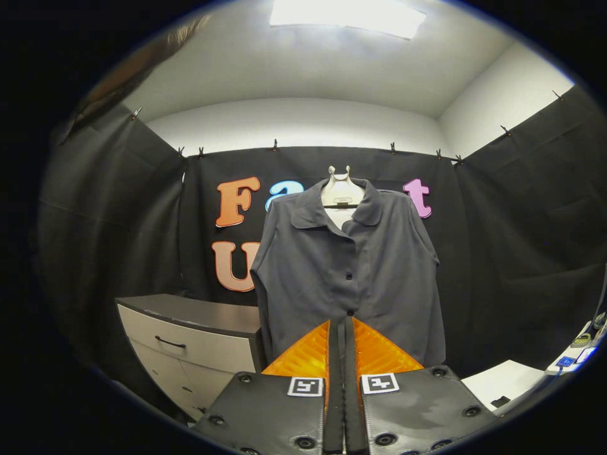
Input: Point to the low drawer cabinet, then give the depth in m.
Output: column 193, row 344, 0.444 metres
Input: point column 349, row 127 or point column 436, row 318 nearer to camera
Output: point column 436, row 318
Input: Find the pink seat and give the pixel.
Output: There isn't a pink seat in this view.
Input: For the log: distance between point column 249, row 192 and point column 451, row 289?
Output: 1.493 metres
